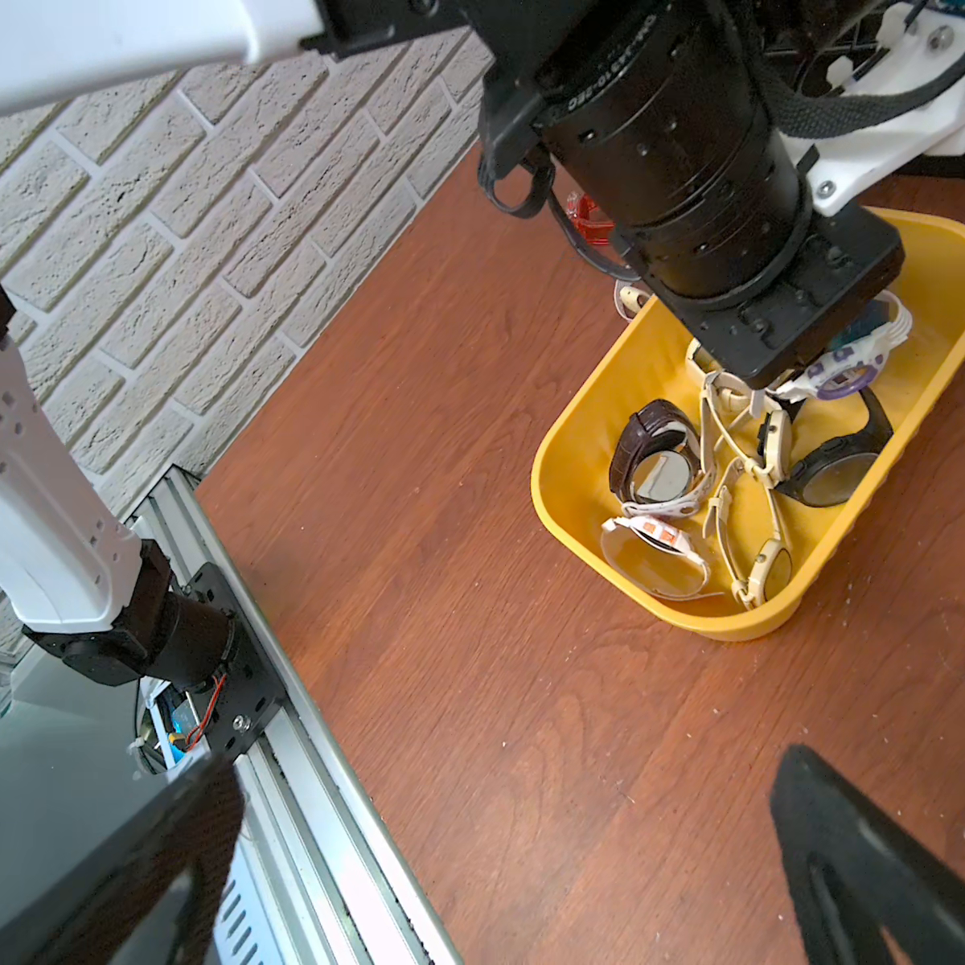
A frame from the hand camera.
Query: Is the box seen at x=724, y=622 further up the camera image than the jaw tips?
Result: Yes.
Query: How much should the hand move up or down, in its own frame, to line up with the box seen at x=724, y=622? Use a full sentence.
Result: The gripper's vertical error to the box seen at x=724, y=622, expressed in its own frame, is 7.2 cm down.
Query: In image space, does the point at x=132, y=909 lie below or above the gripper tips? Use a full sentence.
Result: In the picture, the point at x=132, y=909 is below the gripper tips.
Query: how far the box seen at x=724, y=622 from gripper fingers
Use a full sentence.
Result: The separation between the fingertips and the box seen at x=724, y=622 measures 17.1 cm.
